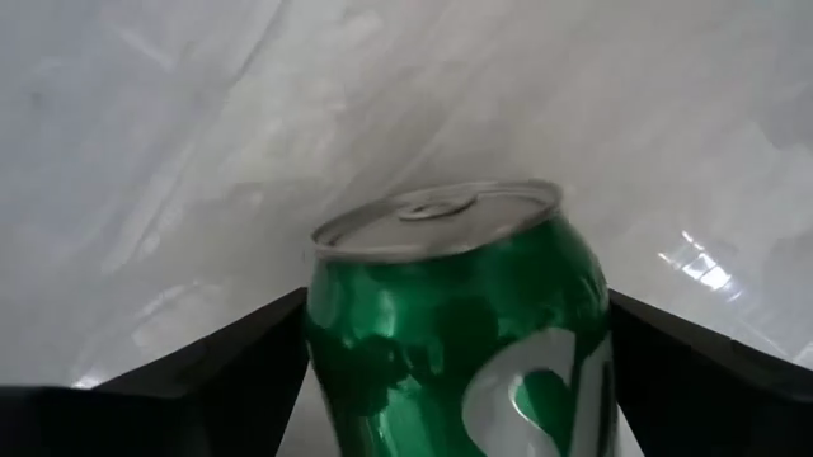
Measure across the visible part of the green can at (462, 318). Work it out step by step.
Real size ≈ 6.4 cm
Edges: (308, 318), (609, 318)
Apparent size = 609 - 308 = 301 px
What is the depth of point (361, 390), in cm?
7.7
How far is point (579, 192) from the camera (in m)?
0.121
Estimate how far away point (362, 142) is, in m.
0.113
